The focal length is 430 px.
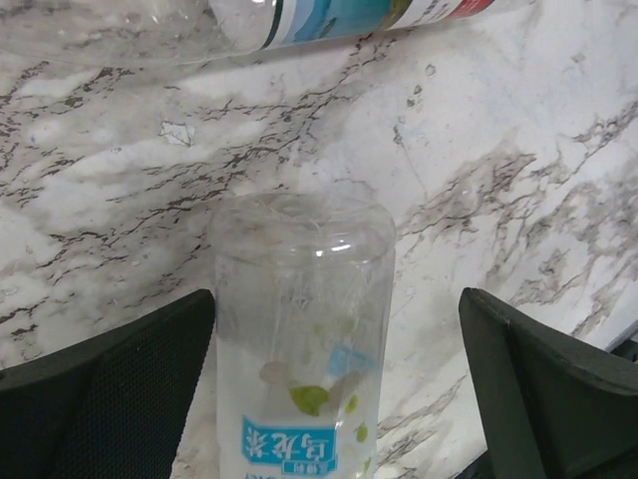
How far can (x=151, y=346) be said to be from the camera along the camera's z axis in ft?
0.346

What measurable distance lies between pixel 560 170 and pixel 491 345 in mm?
209

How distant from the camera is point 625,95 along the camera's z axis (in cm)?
29.1

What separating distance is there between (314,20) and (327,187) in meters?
0.081

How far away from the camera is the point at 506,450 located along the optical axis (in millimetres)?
103

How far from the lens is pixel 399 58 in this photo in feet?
0.640

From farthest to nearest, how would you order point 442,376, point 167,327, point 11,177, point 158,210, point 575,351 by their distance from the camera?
point 442,376
point 158,210
point 11,177
point 167,327
point 575,351

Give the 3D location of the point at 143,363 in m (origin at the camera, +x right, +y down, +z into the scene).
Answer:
(-0.040, 0.028, 0.102)

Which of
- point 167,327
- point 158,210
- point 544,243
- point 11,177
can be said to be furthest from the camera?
point 544,243

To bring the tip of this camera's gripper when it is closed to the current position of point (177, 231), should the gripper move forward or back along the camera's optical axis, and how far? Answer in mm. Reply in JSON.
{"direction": "forward", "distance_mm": 19}

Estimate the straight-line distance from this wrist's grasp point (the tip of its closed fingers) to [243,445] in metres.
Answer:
0.060

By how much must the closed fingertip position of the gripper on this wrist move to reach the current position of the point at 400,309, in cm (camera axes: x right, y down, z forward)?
(3.9, 1.8, 8.5)

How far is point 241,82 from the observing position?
165 mm

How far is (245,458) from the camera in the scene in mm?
150

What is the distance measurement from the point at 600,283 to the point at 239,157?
0.321m

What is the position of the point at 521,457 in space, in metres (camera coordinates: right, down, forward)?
(0.047, 0.050, 0.095)

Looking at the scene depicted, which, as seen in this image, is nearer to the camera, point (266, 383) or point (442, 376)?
point (266, 383)

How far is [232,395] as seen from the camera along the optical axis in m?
0.151

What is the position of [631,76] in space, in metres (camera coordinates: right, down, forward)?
(0.223, -0.117, 0.289)

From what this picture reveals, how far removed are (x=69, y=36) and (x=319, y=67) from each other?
86 millimetres

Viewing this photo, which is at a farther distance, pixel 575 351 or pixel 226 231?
pixel 226 231

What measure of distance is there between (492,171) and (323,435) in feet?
0.573

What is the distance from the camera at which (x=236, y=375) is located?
14.8cm

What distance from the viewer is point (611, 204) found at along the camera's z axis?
0.317 meters

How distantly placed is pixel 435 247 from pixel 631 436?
0.181 m

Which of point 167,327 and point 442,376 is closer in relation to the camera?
point 167,327

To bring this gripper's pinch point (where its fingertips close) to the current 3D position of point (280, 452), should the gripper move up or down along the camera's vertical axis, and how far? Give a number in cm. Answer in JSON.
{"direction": "down", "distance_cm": 5.1}
